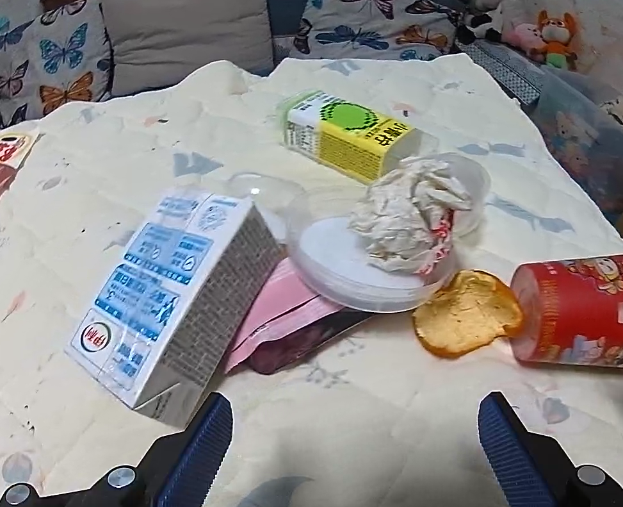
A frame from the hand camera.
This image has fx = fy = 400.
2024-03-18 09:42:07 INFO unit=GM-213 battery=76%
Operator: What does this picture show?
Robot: A robot gripper's view of a pale patterned quilt scattered with cartons, a clear plastic container, a piece of peel, a pink packet and a red cylindrical container, with cushions and soft toys behind.
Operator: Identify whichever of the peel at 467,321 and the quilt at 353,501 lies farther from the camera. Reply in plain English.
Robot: In terms of distance to the camera, between the peel at 467,321 and the quilt at 353,501 the larger belongs to the peel.
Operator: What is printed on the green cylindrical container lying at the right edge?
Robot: The cylindrical container at the right edge is red, not green, and it has cartoon-like pictures printed on it.
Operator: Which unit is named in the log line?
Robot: GM-213
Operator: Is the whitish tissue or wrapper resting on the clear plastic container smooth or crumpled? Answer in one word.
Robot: Crumpled
